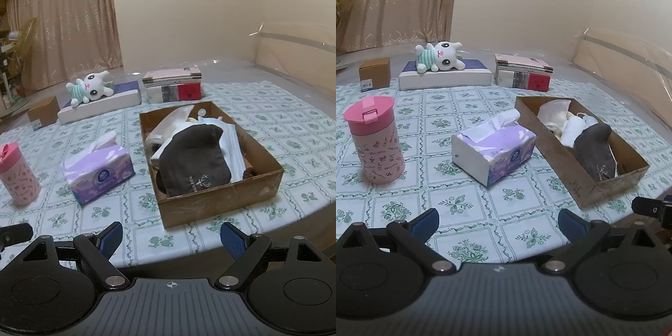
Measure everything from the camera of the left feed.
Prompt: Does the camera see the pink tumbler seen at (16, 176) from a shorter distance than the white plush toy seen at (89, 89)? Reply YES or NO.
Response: YES

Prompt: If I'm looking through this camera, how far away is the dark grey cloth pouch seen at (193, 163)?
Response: Around 32.5 centimetres.

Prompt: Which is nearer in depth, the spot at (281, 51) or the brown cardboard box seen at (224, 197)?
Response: That's the brown cardboard box seen at (224, 197).

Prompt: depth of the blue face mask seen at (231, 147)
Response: 39.3 centimetres, roughly.

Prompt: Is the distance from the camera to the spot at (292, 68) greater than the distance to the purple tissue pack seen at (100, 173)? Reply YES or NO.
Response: YES

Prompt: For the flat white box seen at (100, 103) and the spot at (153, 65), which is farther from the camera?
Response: I'd go with the spot at (153, 65).

